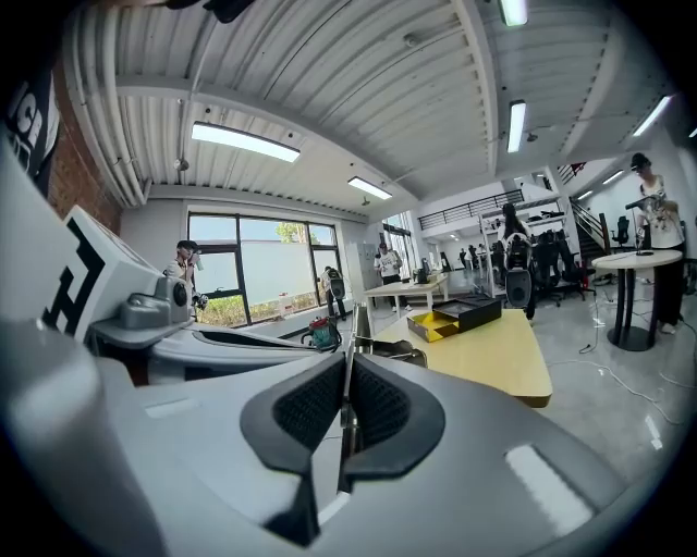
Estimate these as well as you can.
The range from the camera to the surface at <297, 165> is 7.63 metres.
The range from the camera to the surface at <277, 272> is 11.29 metres.
The range from the camera to the surface at <252, 289> is 10.00 metres.
